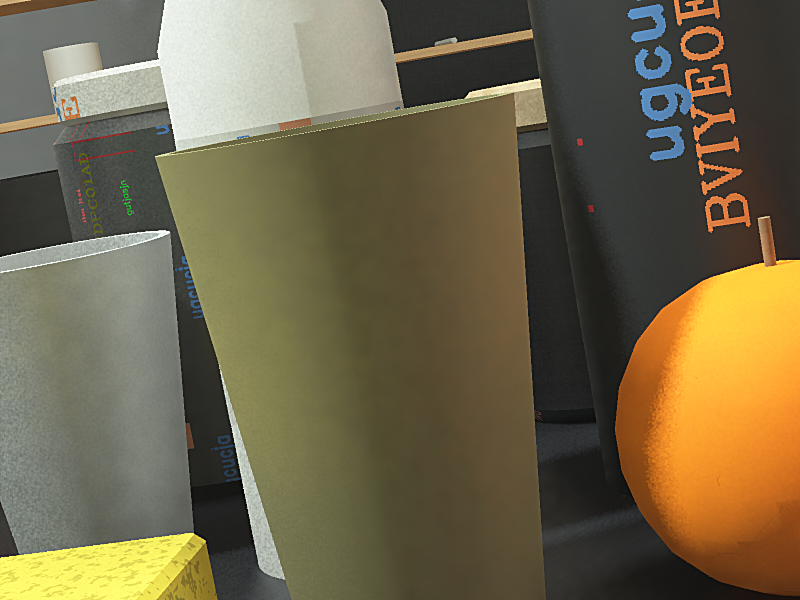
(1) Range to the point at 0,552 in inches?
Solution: 18.7 inches
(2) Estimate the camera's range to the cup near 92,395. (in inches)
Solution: 16.3 inches
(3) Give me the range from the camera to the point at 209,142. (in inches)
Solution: 14.9 inches
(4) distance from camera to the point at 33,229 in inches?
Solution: 26.7 inches
